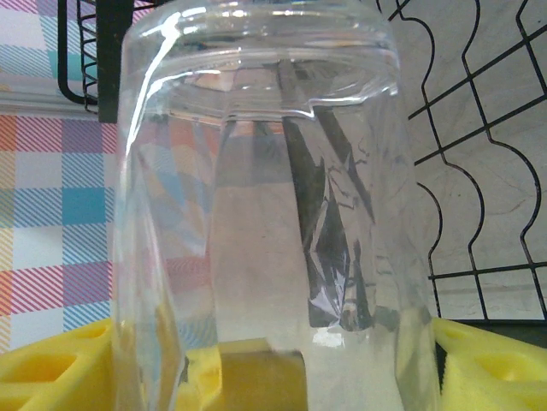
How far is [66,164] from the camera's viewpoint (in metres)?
0.77

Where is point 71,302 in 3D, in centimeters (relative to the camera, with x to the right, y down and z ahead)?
(-41.4, 20.0, 69.6)

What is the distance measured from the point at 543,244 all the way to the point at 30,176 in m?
0.88

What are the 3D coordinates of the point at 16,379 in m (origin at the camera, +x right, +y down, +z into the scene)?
(-0.051, 0.035, 0.067)

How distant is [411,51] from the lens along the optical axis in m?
0.29

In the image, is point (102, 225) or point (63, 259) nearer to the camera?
point (63, 259)

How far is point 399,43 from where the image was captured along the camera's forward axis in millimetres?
298

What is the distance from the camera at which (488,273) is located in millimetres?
242

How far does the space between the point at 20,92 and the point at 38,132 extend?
0.09m

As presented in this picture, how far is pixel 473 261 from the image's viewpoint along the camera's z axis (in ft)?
0.82

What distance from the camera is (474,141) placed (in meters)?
0.25

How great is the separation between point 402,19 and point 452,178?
148mm

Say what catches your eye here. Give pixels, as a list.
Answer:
- clear tumbler [257,197]

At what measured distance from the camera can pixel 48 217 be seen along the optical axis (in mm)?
725

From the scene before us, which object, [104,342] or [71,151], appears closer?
[104,342]

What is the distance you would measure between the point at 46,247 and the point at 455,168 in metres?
0.77

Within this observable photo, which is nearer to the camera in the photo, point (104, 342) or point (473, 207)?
point (104, 342)

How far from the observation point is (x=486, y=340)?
0.07 metres
